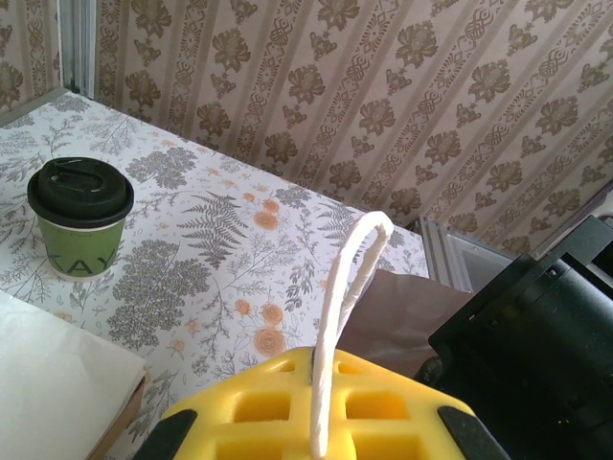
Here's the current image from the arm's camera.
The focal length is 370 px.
> Give the depth of the point at [401, 388] relative to the camera. Answer in a sentence.
The scene depth at the point at [401, 388] is 0.070 m.
> Give the depth of the point at [416, 233] relative to the camera. Answer in a sentence.
The scene depth at the point at [416, 233] is 0.786 m.
> Give the depth of the point at [85, 125] relative to the camera. Answer in a sentence.
The scene depth at the point at [85, 125] is 0.599 m.
> Give the depth of the point at [415, 71] relative to the camera. Answer in a sentence.
The scene depth at the point at [415, 71] is 0.627 m.
